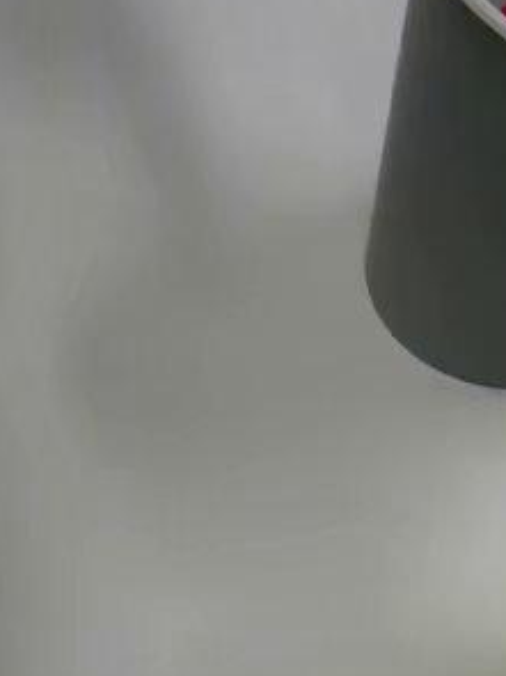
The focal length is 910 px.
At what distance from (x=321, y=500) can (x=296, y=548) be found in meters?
0.03

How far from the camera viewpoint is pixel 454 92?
38.5 centimetres

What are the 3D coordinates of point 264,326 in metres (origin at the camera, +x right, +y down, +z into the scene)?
(0.006, -0.006, 0.545)

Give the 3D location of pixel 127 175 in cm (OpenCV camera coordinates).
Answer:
(-8.2, -10.3, 60.1)

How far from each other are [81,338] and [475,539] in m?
0.25

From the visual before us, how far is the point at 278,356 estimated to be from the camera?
21.01 inches

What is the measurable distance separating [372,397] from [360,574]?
0.11 m

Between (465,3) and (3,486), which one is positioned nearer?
(465,3)

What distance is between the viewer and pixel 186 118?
0.63 meters

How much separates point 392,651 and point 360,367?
0.17 m

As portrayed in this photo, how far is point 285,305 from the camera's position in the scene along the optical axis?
553 mm

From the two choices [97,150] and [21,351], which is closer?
[21,351]

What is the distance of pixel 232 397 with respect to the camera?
516 mm

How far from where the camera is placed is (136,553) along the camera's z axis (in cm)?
45.9

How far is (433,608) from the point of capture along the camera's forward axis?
0.46 metres

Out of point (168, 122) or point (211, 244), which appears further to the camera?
point (168, 122)

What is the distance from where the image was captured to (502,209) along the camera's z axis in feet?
1.33
